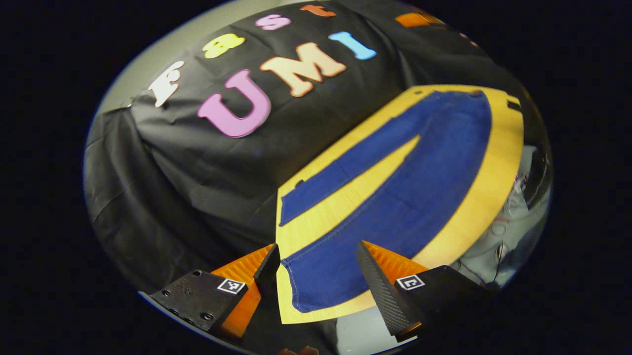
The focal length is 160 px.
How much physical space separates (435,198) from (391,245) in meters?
0.131

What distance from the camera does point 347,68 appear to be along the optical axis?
658mm

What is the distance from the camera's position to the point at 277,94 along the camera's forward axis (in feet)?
2.170

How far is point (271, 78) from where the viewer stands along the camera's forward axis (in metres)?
0.615

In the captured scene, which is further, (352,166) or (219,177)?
(219,177)

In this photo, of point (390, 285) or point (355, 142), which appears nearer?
point (390, 285)

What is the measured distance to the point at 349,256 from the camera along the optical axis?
0.890 ft

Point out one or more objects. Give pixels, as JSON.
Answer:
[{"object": "yellow wooden table", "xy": [493, 173]}, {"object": "waist", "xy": [469, 100]}]

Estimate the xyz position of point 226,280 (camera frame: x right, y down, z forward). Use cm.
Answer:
(-5.1, 6.4, 6.2)

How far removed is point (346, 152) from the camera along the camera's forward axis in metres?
0.668

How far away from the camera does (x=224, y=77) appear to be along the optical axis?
1.797ft

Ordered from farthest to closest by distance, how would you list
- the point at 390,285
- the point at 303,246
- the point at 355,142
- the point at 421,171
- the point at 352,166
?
the point at 355,142 > the point at 352,166 > the point at 303,246 > the point at 421,171 > the point at 390,285

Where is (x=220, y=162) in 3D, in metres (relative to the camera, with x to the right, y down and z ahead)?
(-0.505, -0.109, 0.725)

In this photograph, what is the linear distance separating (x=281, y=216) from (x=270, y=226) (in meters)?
0.440

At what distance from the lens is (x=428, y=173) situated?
0.287m

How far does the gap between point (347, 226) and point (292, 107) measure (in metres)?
0.675

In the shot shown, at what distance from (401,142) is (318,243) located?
1.405ft

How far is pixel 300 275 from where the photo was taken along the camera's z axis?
0.300 metres
